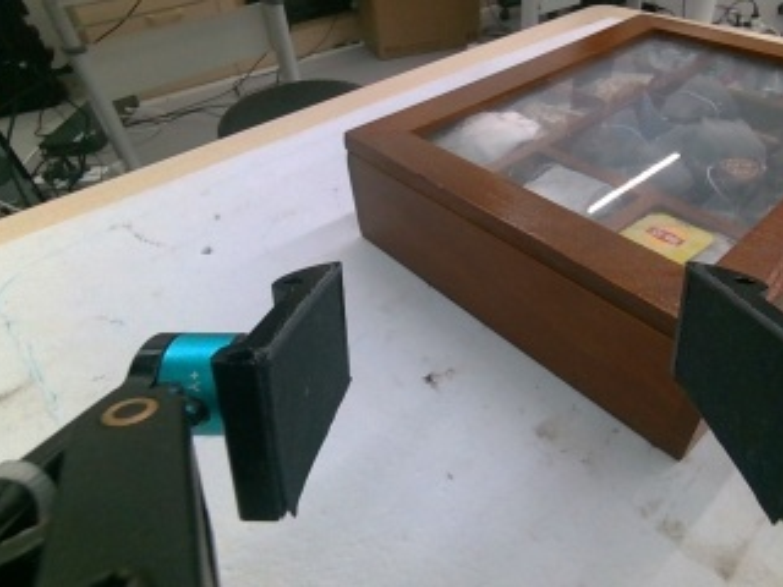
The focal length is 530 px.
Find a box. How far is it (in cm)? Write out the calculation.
Pixel: (409, 28)
Edge pixels: (360, 29), (478, 29)
Size in the image = 478 - 360 = 118 px
Real size ~ 55.3 cm
Depth = focal length * real size / size in the image = 530 * 55.3 / 118 = 248.4 cm
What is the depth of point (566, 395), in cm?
20.8
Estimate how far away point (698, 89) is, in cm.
30.3
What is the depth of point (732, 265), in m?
0.175
